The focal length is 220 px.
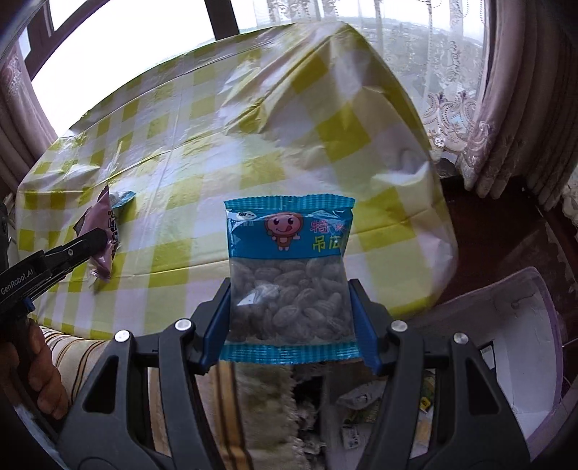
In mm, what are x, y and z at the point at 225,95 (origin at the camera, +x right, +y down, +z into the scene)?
(-133, -259, 376)

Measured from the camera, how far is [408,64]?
21.90 inches

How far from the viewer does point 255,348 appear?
92 mm

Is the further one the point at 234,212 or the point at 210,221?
the point at 210,221

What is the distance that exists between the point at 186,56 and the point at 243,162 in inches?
16.52

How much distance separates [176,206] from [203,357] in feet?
0.810

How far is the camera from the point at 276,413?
0.327 ft

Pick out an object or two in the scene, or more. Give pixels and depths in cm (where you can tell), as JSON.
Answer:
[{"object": "blue packet", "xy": [289, 267], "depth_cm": 10.6}, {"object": "pale lilac bin", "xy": [520, 347]}]

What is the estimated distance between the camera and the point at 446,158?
2.975 ft

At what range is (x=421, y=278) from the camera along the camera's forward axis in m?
0.162

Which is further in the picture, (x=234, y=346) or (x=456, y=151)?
(x=456, y=151)

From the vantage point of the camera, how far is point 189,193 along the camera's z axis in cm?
27.6

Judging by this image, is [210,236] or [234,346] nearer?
[234,346]

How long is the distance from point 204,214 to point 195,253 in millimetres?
51

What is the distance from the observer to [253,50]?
38.4cm

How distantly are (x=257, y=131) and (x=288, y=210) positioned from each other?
9.32 inches

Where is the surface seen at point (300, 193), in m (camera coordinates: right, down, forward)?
(0.009, -0.034, 0.238)

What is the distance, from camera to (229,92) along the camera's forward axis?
1.225 feet
